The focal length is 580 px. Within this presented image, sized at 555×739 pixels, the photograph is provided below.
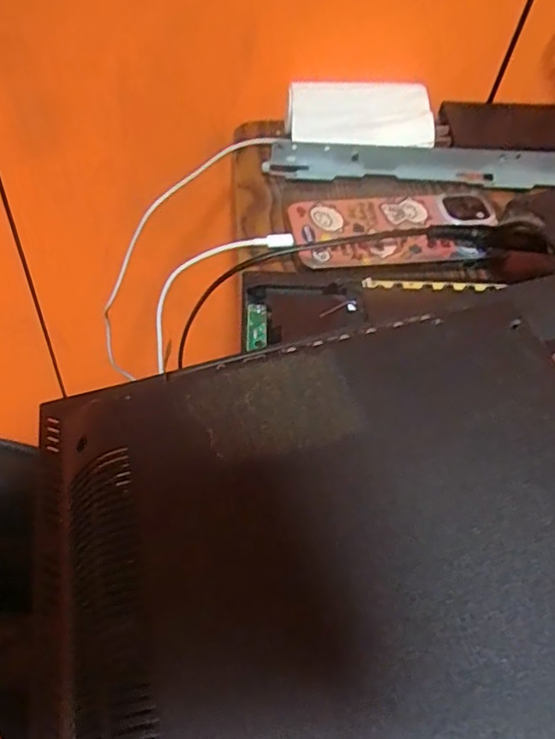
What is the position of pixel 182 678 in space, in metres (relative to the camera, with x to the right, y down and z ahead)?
(-0.032, 0.107, 0.181)

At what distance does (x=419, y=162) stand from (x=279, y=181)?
0.330 feet

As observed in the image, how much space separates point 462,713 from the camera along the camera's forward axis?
171 mm

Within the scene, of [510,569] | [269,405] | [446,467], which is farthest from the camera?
[269,405]

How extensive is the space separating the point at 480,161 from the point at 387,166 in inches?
2.57

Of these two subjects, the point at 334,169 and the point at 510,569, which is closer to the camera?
the point at 510,569

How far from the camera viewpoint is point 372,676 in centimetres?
18.0

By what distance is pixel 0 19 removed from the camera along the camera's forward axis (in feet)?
1.27

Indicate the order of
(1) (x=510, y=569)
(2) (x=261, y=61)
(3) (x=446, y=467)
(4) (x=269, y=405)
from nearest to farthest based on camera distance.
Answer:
(1) (x=510, y=569) < (3) (x=446, y=467) < (4) (x=269, y=405) < (2) (x=261, y=61)

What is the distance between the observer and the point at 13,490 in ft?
1.53

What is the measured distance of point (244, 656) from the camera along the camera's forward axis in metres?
0.19

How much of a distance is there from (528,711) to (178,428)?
0.17 m

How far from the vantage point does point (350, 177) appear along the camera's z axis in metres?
0.47

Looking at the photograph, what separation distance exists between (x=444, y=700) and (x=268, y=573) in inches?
2.78

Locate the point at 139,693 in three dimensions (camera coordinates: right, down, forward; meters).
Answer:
(-0.047, 0.112, 0.178)

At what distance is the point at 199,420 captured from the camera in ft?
0.84

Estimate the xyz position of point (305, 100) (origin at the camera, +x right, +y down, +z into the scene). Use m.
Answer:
(0.016, -0.190, 0.470)

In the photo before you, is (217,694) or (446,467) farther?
(446,467)

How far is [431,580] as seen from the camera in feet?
0.66

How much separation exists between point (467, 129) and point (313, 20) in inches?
5.99

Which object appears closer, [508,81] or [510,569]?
[510,569]

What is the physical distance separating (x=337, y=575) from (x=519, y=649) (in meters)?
0.06

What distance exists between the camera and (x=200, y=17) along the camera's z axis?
1.432ft
